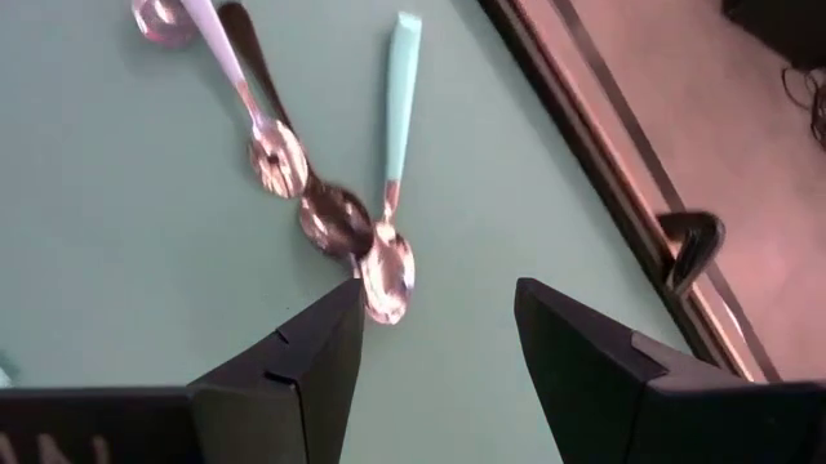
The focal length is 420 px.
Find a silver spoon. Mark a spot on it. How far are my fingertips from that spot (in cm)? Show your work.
Where the fingertips would meet: pixel (451, 302), depth ≈ 10.9 cm
Silver spoon: pixel (389, 263), depth ≈ 25.2 cm
Ahead = object depth − fingertip depth = 25.2 − 10.9 = 14.3 cm
Right of the fingertips ≈ -2.3 cm
Down from the fingertips ≈ 0.1 cm
Straight-line distance = √(ahead² + right² + down²) = √(14.3² + (-2.3)² + 0.1²) = 14.5 cm
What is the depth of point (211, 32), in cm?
23.3
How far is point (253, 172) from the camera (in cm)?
24.1
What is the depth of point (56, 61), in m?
0.213
